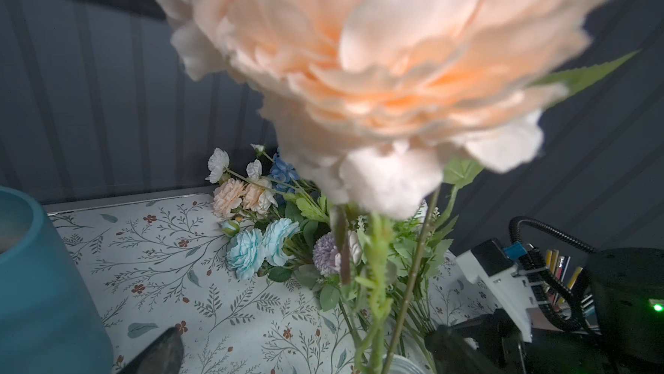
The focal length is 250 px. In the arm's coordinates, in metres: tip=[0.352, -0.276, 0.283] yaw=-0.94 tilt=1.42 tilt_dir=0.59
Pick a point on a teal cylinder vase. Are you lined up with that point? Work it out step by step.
Teal cylinder vase: pixel (29, 349)
Where the gripper would land, going straight down: (304, 341)
Offset right in the picture ≈ -0.150 m
Offset up in the picture ≈ 0.034 m (as if seen from straight overhead; perspective puts the point's pixel below the landing spot)
Picture right, in the arm's axes = (cos(yaw), sin(yaw)) = (cos(-0.94), sin(-0.94)) = (0.590, -0.808)
Picture up, in the arm's axes = (-sin(yaw), cos(yaw)) = (0.808, 0.590)
Move = offset right × picture right + offset up × picture up = -0.150 × (0.590, -0.808) + 0.034 × (0.808, 0.590) = (-0.061, 0.141) m
New position = tip + move = (0.352, -0.276) + (-0.061, 0.141) = (0.291, -0.135) m
Distance to move = √((-0.061)² + 0.141²) = 0.154 m
Lined up (within 0.02 m)? 0.154 ≥ 0.02, so no
